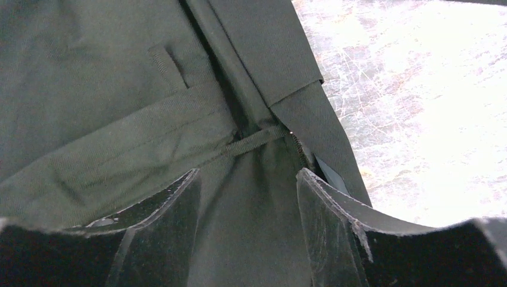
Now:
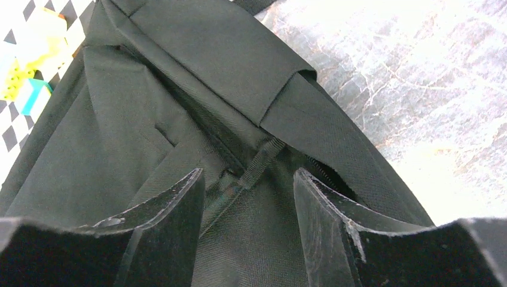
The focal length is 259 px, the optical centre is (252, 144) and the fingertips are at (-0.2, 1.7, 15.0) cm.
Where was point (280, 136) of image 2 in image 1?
[290, 127]
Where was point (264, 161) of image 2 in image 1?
[263, 139]
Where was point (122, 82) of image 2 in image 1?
out of view
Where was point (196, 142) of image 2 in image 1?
[212, 93]
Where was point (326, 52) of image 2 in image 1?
[325, 65]
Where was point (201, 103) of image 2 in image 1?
[220, 61]
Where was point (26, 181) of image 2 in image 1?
out of view
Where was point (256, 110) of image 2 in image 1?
[273, 93]
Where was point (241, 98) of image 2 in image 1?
[263, 76]
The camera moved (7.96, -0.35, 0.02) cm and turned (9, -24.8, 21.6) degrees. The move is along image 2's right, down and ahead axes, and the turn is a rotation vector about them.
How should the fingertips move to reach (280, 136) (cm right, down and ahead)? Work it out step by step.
Match in image 1: (290, 127)
Lens distortion: small
Corrected for the turn = (290, 127) rotated by (-9, 24.8, -21.6) degrees = (415, 129)
Shift in x = 415 - 280 = 135 px
Pixels from centre = 415 - 252 = 163 px
Depth = (focal length * move right - pixels from centre * move ahead) / shift = (259 * 7.96 - 163 * 0.02) / 135 = (2061.64 - 3.26) / 135 = 2058.38 / 135 = 15.2 cm
Right of the camera = (x - centre x) * depth / focal length = (280 - 252) * 15.2 / 259 = 1.6 cm
Down from the camera = (y - centre y) * depth / focal length = (136 - 144) * 15.2 / 259 = -0.5 cm
Offset = (right, down, depth) - fingertips = (1.6, -0.5, 15.2) - (-0.2, 1.7, 15.0) = (1.8, -2.2, 0.2) cm
Between the fingers? no
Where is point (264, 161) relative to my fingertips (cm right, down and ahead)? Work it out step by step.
Match in image 1: (263, 139)
Lens distortion: small
Corrected for the turn = (263, 139) rotated by (-9, 24.8, -21.6) degrees = (388, 154)
Shift in x = 388 - 264 = 124 px
Pixels from centre = 388 - 252 = 136 px
Depth = (focal length * move right - pixels from centre * move ahead) / shift = (259 * 7.96 - 136 * 0.02) / 124 = (2061.64 - 2.72) / 124 = 2058.92 / 124 = 16.6 cm
Right of the camera = (x - centre x) * depth / focal length = (264 - 252) * 16.6 / 259 = 0.8 cm
Down from the camera = (y - centre y) * depth / focal length = (161 - 144) * 16.6 / 259 = 1.1 cm
Offset = (right, down, depth) - fingertips = (0.8, 1.1, 16.6) - (-0.2, 1.7, 15.0) = (1.0, -0.6, 1.6) cm
Between the fingers? maybe
